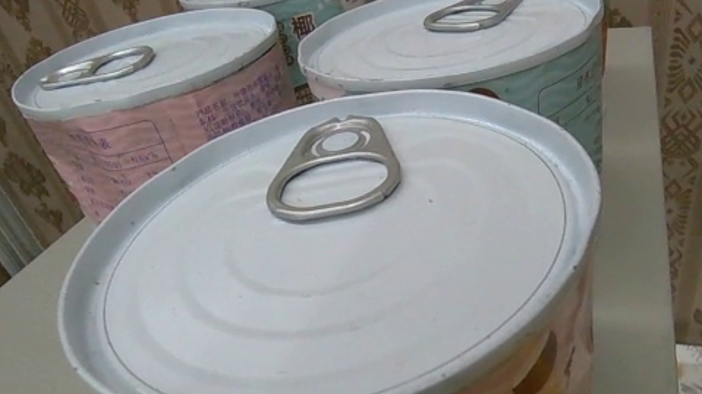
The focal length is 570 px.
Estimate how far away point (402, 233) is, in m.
0.076
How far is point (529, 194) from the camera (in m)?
0.077
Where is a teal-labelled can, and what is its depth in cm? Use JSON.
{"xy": [515, 41], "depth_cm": 12.4}
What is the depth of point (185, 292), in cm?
7.4
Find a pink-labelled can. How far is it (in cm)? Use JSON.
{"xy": [131, 100], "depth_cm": 13.5}
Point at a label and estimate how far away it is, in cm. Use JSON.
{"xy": [104, 155], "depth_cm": 14.4}
